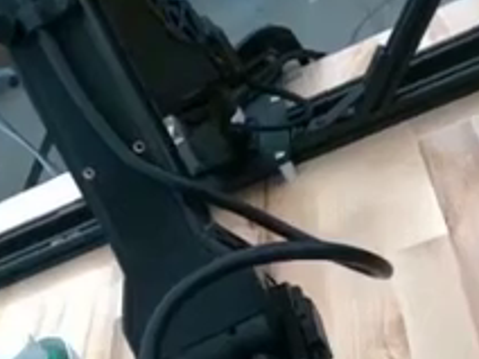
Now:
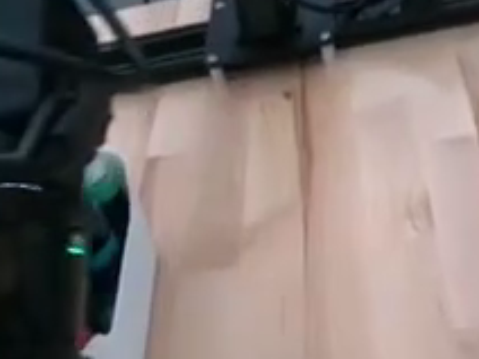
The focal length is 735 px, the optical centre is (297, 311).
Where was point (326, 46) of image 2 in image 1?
[284, 164]
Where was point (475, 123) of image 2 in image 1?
[445, 220]
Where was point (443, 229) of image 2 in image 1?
[421, 353]
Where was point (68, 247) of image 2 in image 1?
moved
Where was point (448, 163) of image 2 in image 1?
[420, 273]
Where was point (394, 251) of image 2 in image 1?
out of view
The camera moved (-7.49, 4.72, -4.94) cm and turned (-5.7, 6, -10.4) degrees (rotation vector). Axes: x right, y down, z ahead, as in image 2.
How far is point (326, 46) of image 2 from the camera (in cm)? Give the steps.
Match in image 1: (284, 164)
Lens distortion: small
With the camera's turn undone = (284, 164) rotated by (5.7, -6, 10.4) degrees = (240, 78)
Disparity in x = 240 − 326 = -86 px
Pixels from centre = 240 − 297 = -57 px
Depth = (focal length × move right − pixels from centre × move ahead) ÷ disparity = (735 × (-7.49) − (-57) × (-4.94)) ÷ (-86) = (-5505.15 − 281.58) ÷ (-86) = -5786.73 ÷ (-86) = 67.3 cm
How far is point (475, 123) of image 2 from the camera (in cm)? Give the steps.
Match in image 1: (445, 220)
Lens distortion: small
With the camera's turn undone = (445, 220) rotated by (5.7, -6, 10.4) degrees = (389, 169)
Disparity in x = 389 − 475 = -86 px
Pixels from centre = 389 − 297 = 92 px
Depth = (focal length × move right − pixels from centre × move ahead) ÷ disparity = (735 × (-7.49) − 92 × (-4.94)) ÷ (-86) = (-5505.15 − (-454.48)) ÷ (-86) = -5050.67 ÷ (-86) = 58.7 cm
